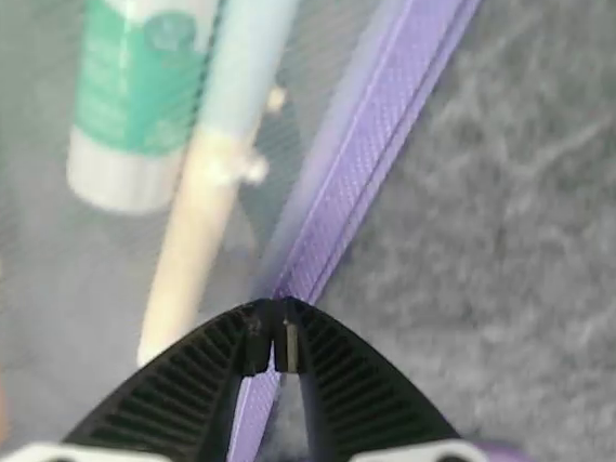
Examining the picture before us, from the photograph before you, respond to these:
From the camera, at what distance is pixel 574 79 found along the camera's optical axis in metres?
0.100

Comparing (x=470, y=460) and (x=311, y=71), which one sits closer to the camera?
(x=470, y=460)

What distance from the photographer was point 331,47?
0.336 feet

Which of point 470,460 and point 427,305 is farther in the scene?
point 427,305

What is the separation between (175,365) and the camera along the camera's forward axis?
10.0 centimetres

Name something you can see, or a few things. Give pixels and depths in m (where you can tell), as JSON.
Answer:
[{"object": "purple zipper strip", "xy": [387, 127]}, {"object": "cream-coloured pen", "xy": [197, 225], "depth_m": 0.123}]

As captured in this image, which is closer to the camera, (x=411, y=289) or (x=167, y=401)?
(x=167, y=401)

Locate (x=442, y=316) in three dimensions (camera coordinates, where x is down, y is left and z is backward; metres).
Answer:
(0.023, -0.036, -0.133)

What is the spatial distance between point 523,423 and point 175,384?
0.113 meters

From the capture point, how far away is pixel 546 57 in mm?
98

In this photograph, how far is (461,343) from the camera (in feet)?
0.451

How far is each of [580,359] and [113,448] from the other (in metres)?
0.125

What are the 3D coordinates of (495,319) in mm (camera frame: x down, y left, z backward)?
(24, -50, -134)

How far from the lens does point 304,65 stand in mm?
104

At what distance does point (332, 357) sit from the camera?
103 millimetres

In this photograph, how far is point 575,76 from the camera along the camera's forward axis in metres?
0.100

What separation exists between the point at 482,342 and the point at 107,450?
0.327ft

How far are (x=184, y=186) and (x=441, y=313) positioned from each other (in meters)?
0.074
